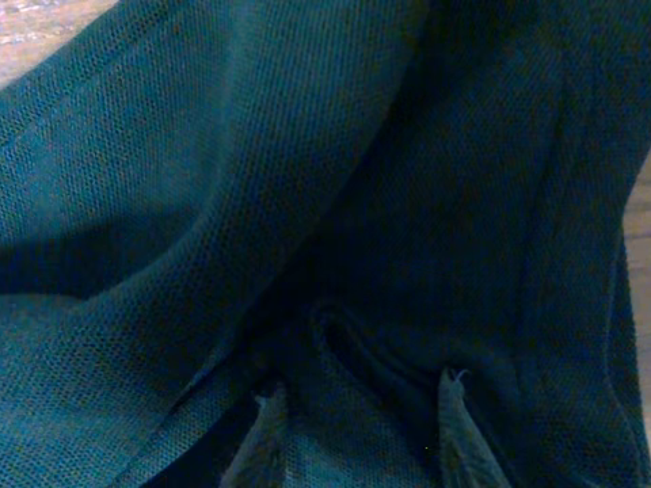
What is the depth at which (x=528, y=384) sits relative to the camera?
0.088 m

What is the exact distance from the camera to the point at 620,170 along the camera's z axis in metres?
0.084

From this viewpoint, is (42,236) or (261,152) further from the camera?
(42,236)

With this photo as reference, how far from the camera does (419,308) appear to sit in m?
0.092

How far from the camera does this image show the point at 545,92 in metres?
0.083

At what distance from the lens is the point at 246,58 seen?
0.080 meters

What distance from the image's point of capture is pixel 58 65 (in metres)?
0.095

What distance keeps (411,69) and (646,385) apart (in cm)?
8.8

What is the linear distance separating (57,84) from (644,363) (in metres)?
0.142

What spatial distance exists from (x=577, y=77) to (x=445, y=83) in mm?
26

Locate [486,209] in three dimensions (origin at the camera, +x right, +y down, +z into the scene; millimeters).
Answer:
(33, -7, 88)

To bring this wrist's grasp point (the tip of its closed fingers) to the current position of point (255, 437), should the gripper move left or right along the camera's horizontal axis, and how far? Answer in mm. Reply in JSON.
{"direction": "left", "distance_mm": 18}

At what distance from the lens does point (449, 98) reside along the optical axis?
0.086 m

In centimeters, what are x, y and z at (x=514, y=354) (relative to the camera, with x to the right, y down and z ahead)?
(4.0, 2.3, 8.9)

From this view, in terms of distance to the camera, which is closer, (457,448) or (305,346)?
(457,448)

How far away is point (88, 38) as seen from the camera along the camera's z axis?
0.094 m

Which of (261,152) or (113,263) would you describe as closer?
(261,152)

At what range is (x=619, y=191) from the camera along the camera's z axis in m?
0.084

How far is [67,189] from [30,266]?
0.020 m

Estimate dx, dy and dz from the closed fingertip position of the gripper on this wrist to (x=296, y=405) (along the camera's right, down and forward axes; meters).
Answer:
(-0.013, 0.000, 0.000)

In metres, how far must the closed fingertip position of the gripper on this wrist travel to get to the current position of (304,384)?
0.012

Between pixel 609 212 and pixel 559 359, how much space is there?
0.032 m

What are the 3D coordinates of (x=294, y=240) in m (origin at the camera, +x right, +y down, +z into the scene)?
(-0.006, -0.001, 0.088)
